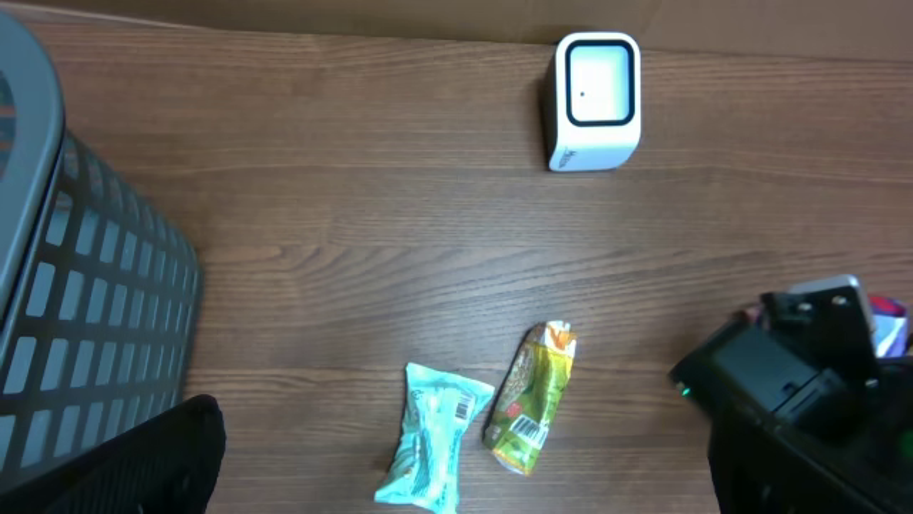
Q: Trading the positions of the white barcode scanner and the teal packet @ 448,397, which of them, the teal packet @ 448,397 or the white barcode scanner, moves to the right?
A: The teal packet
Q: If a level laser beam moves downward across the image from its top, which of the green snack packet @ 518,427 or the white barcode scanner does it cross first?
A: The white barcode scanner
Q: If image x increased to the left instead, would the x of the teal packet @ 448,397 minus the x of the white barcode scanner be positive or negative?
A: Positive
